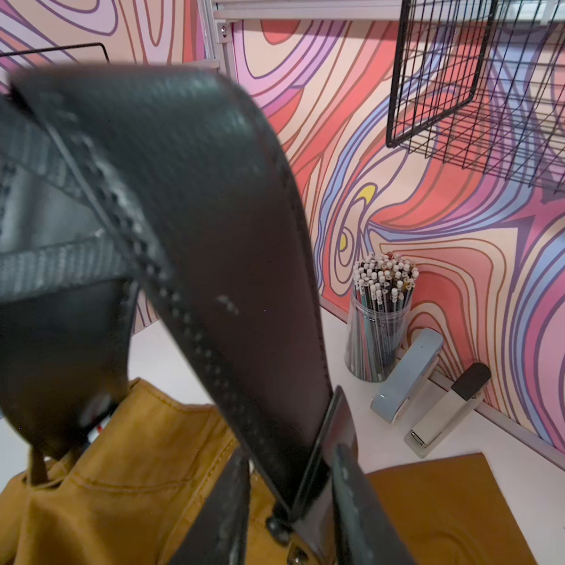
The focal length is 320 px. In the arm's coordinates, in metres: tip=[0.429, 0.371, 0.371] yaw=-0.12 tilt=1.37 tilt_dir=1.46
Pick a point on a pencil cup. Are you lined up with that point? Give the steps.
Pencil cup: at (377, 337)
Where the gripper would land if lowered straight down: below the picture
Error right in the picture ≈ 0.113 m
Error up in the picture ≈ 0.274 m
Picture right, in the arm's axes = (cos(yaw), sin(yaw)) = (cos(-0.12), sin(-0.12)) = (0.993, -0.120)
Picture up, in the arm's axes = (-sin(yaw), cos(yaw)) = (0.120, 0.993)
Move = error right × picture right + error up × picture up = 0.113 × (0.993, -0.120) + 0.274 × (0.120, 0.993) = (0.145, 0.259) m
Goal = tip + move = (0.429, 0.371) + (0.145, 0.259) = (0.574, 0.630) m
Distance to move = √(0.145² + 0.259²) = 0.297 m
Lined up (within 0.02 m)? 0.297 ≥ 0.02, so no
